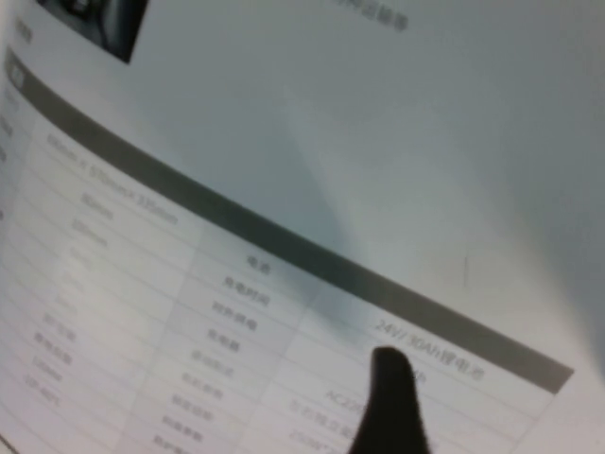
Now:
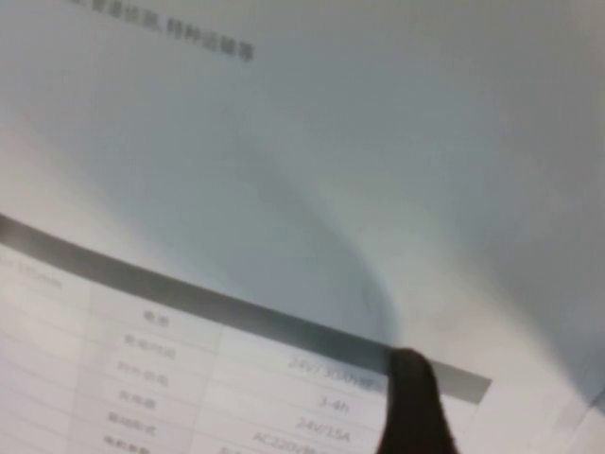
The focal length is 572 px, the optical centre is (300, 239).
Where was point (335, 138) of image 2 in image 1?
[466, 114]
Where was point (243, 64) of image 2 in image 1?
[395, 33]
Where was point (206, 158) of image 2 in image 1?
[340, 118]
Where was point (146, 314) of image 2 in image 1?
[250, 259]
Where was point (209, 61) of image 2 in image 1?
[362, 29]
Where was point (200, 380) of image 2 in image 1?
[287, 330]
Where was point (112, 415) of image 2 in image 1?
[195, 353]
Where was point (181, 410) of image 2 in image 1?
[262, 357]
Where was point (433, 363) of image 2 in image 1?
[518, 346]
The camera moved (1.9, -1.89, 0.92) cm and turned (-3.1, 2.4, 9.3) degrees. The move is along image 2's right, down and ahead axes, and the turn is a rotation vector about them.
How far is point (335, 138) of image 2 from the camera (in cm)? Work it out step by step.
Same point in image 1: (466, 114)
Lens distortion: small
With the camera's turn undone = (466, 114) rotated by (3.1, -2.4, -9.3) degrees = (418, 59)
Disparity in x = 418 - 335 = 83 px
Pixels from centre = 418 - 300 = 118 px
Depth = (focal length · move right - pixels from centre · move ahead) / disparity = (572 · 1.9 - 118 · 0.92) / 83 = (1086.8 - 108.56) / 83 = 978.24 / 83 = 11.8 cm
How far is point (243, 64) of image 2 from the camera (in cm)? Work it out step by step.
Same point in image 1: (395, 33)
Lens distortion: small
With the camera's turn undone = (395, 33) rotated by (3.1, -2.4, -9.3) degrees = (335, -13)
Disparity in x = 335 - 243 = 92 px
Pixels from centre = 335 - 300 = 35 px
Depth = (focal length · move right - pixels from centre · move ahead) / disparity = (572 · 1.9 - 35 · 0.92) / 92 = (1086.8 - 32.2) / 92 = 1054.6 / 92 = 11.5 cm
